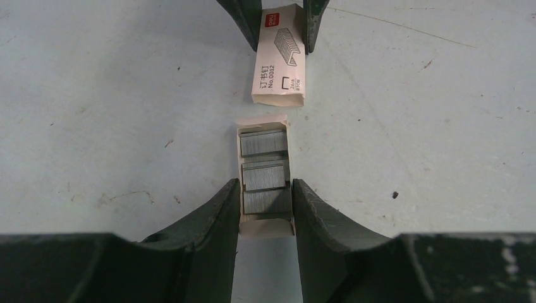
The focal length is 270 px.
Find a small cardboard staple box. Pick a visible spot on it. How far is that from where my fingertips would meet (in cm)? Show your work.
Where the fingertips would meet: at (266, 184), depth ≈ 14.9 cm
Small cardboard staple box: at (267, 221), depth ≈ 14.5 cm
Ahead = object depth − fingertip depth = 14.5 − 14.9 = -0.4 cm
Right of the fingertips ≈ 0.0 cm
Down from the fingertips ≈ 1.9 cm
Straight-line distance = √(ahead² + right² + down²) = √((-0.4)² + 0.0² + 1.9²) = 1.9 cm
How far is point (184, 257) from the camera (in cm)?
5.0
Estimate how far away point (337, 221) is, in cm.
8.6
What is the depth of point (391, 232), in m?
0.14
